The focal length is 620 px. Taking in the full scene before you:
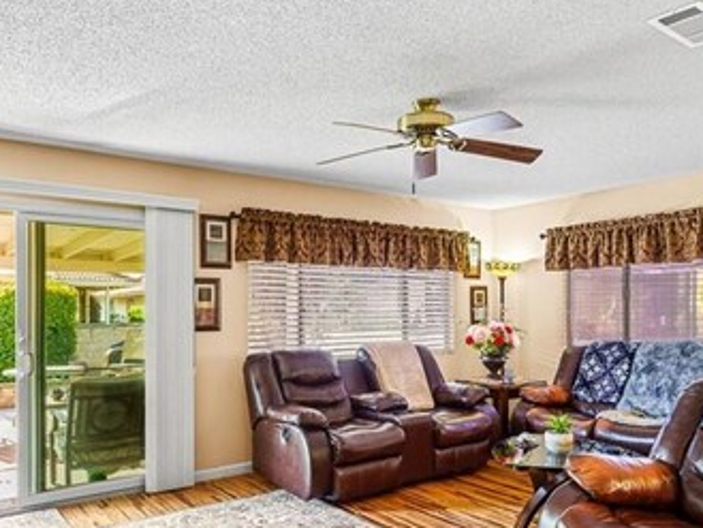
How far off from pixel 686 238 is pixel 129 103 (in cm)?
439

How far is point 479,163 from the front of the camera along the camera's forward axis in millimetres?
4957

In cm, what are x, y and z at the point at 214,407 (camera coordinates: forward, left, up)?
(501, 112, -119)

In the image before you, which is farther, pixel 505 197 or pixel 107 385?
pixel 505 197

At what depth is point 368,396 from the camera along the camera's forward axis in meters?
5.08

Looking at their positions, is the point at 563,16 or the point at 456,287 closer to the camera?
the point at 563,16

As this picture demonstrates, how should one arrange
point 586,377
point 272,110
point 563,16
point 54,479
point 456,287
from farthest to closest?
point 456,287
point 586,377
point 54,479
point 272,110
point 563,16

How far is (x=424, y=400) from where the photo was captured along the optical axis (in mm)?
5510

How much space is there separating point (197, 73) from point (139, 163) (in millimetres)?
1850

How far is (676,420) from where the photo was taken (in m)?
2.97

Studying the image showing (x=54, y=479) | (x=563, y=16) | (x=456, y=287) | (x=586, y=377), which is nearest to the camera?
(x=563, y=16)

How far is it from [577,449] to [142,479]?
3279 millimetres

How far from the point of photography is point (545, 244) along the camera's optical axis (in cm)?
647

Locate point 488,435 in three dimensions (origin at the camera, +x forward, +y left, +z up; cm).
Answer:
(523, -117, -148)

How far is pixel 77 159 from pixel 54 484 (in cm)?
235

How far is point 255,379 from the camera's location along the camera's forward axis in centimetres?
491

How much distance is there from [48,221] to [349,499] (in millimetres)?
2895

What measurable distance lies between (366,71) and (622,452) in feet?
10.3

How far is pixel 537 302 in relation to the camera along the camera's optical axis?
662cm

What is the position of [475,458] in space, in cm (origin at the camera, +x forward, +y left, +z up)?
(511, -104, -165)

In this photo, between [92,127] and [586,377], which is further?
[586,377]

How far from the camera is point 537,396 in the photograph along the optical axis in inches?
213

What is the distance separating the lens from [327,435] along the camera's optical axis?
14.3 ft
